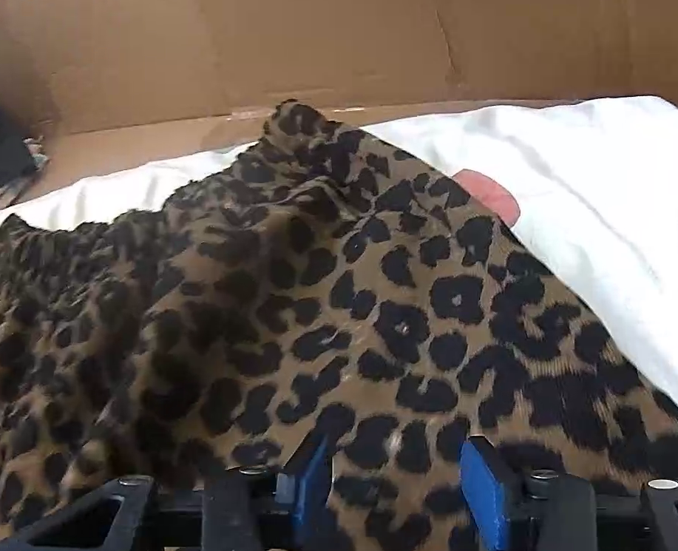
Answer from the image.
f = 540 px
what is the distance from camera to point (116, 361) minus the distance to point (228, 532)
Answer: approximately 145 mm
Estimate the camera's range to point (592, 69).
Answer: approximately 287 mm
How do point (632, 377) and point (42, 242) compare, which is closer to the camera?
Answer: point (632, 377)
Under 200 mm from the camera, point (294, 226)?
Answer: no
Could you estimate how far point (532, 152) is from the camera?
Answer: approximately 262 mm
How far from point (592, 69) is point (294, 226)?
Answer: approximately 199 mm
